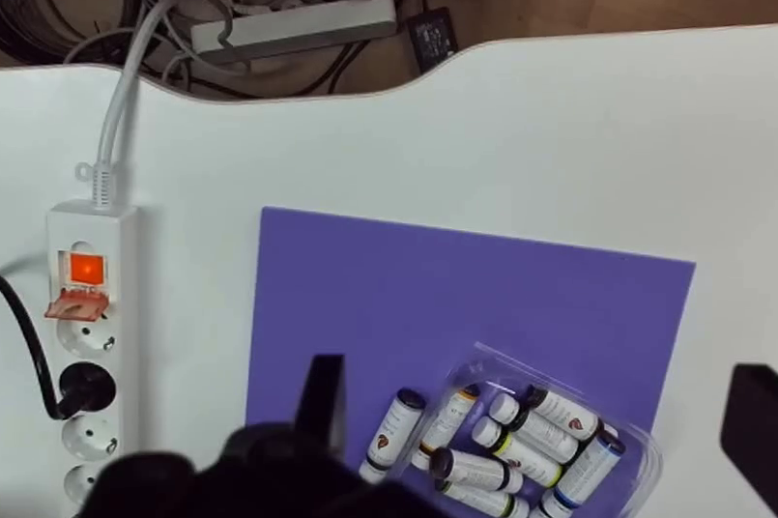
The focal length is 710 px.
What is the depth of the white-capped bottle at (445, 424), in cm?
56.8
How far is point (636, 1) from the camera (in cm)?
132.8
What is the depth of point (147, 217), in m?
0.505
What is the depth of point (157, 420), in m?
0.560
